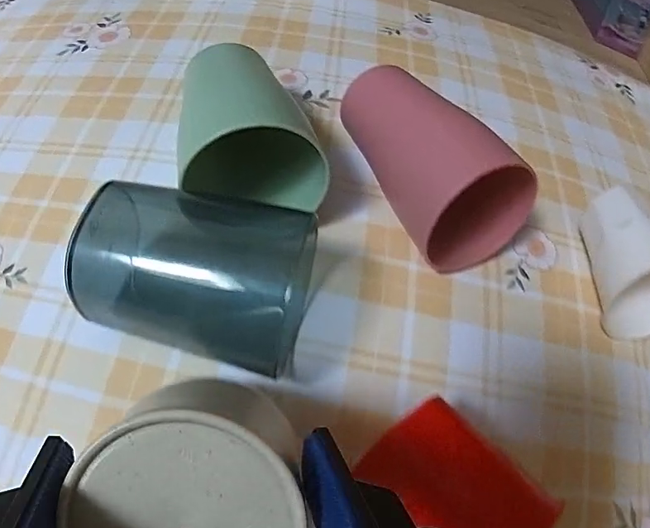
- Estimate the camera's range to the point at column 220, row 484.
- From the viewpoint of this photo, the point at column 220, row 484 is 93 millimeters away.
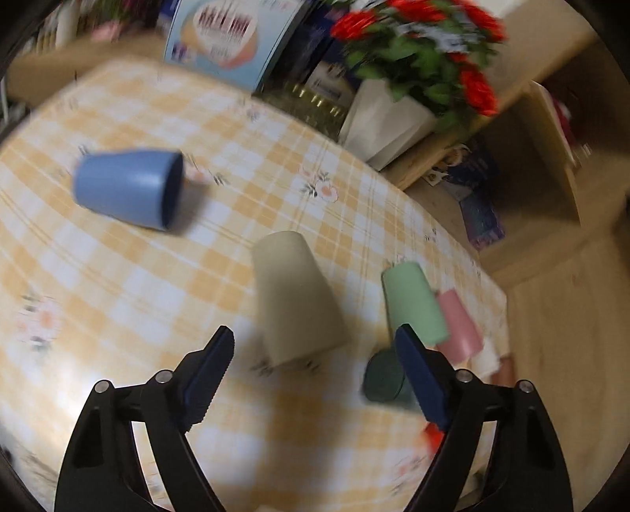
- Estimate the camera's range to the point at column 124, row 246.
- From the viewpoint of this photo, the point at column 124, row 246 is 174 millimeters away.
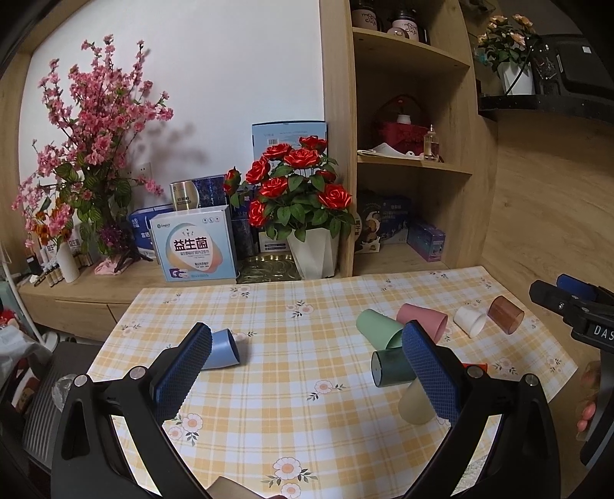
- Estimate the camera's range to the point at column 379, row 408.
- From the viewpoint of this photo, the point at column 379, row 408 is 318 millimeters away.
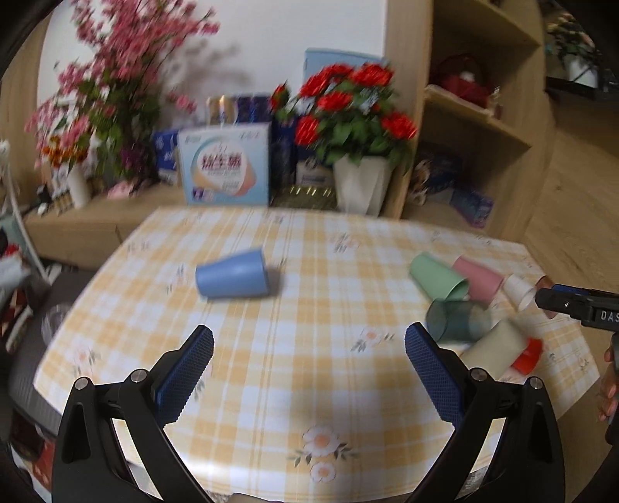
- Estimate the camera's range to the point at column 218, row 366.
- From the viewpoint of this photo, the point at column 218, row 366 is 263 millimeters away.
